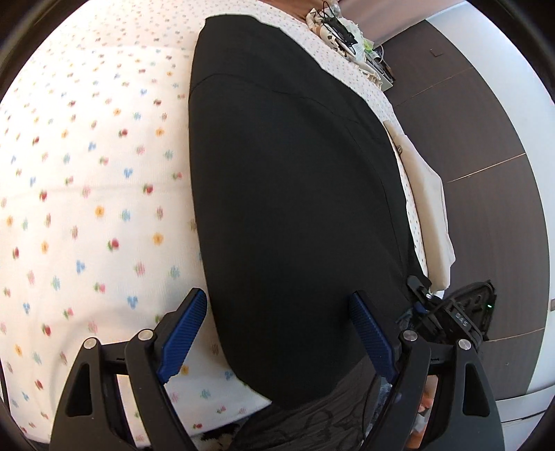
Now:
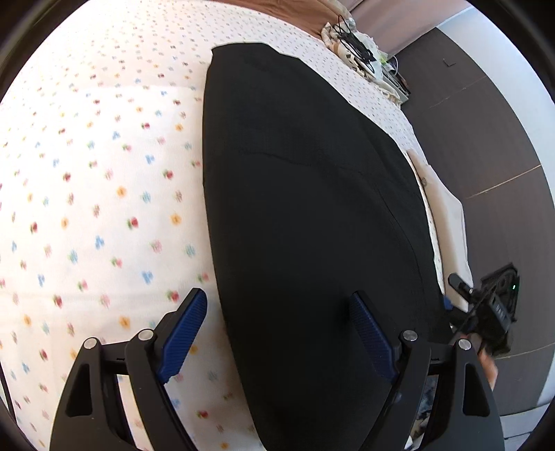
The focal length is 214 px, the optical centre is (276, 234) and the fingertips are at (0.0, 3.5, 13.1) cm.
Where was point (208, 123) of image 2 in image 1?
[194, 67]
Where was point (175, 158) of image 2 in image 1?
[165, 94]
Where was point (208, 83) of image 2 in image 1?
[196, 43]
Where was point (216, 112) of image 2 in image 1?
[204, 57]
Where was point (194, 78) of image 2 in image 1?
[184, 42]
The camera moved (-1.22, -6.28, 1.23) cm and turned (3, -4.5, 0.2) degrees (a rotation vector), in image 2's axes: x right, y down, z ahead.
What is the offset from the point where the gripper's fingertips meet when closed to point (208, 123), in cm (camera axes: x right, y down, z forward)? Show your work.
Same point in image 1: (194, 67)
Lens distortion: too large to triangulate
Depth by eye: about 15.0 cm
Right of the camera: about -5.5 cm
Down from the camera: about -9.0 cm
Offset = (right, down, depth) - fingertips = (-5.5, -9.0, 15.0) - (0.0, 3.5, 13.1) = (-5.5, -12.5, 1.9) cm
Would closing now pinch that exact spot? no
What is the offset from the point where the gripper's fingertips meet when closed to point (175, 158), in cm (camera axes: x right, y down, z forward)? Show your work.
Same point in image 1: (165, 94)
Lens distortion: too large to triangulate
Depth by eye: about 15.0 cm
Right of the camera: about -8.1 cm
Down from the camera: about -6.1 cm
Offset = (right, down, depth) - fingertips = (-8.1, -6.1, 15.0) - (0.0, 3.5, 13.1) = (-8.1, -9.6, 1.9) cm
Would closing now pinch that exact spot? no
